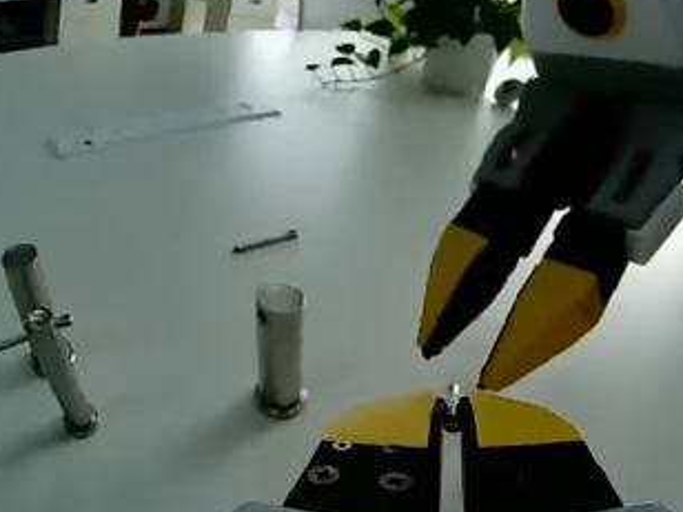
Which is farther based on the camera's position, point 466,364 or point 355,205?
point 355,205

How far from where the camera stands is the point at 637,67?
137mm

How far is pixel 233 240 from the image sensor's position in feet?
1.083

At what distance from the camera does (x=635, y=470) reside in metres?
0.188

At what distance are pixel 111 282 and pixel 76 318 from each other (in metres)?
0.038

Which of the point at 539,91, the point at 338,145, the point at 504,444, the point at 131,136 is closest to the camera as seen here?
the point at 504,444

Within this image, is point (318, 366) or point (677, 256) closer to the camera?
point (318, 366)

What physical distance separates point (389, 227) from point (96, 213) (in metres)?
0.235

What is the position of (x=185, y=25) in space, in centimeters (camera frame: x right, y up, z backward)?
(-125.8, 165.4, -311.2)

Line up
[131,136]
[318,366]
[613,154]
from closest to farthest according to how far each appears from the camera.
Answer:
[613,154], [318,366], [131,136]

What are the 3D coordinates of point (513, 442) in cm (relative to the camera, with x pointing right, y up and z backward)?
(3.2, -3.8, -8.4)

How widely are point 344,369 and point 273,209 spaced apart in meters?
0.170

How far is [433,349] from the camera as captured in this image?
16.3 centimetres

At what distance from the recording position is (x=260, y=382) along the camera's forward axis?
21.0 centimetres

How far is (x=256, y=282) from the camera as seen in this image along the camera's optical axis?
0.295m

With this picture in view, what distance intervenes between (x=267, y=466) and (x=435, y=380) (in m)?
0.102

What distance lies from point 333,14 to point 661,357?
66.44 inches

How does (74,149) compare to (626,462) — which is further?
(74,149)

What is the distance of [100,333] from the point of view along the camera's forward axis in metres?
0.235

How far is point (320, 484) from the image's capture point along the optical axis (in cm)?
7.6

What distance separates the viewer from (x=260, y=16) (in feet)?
10.108

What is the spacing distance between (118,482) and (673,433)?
280 mm

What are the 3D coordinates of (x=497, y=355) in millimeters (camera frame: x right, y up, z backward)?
(48, -32, -140)
